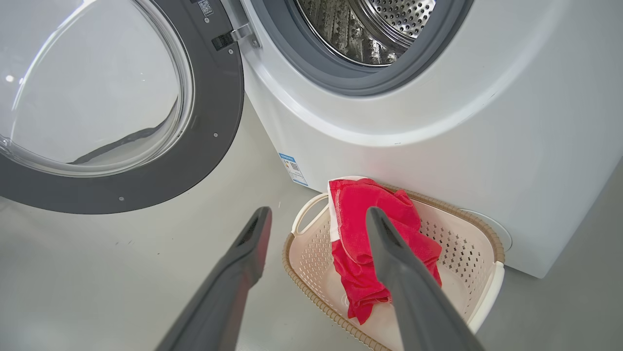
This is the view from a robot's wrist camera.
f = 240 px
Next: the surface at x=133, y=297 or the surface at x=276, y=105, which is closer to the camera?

The surface at x=276, y=105

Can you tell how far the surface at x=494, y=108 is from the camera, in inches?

Approx. 9.4 inches

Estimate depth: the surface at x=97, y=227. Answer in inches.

Approx. 40.1 inches

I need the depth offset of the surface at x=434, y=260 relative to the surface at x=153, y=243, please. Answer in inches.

Approx. -17.5 inches

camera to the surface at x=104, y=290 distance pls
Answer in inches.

Approx. 28.2 inches

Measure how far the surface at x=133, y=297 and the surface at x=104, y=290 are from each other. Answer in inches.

Approx. 5.9 inches

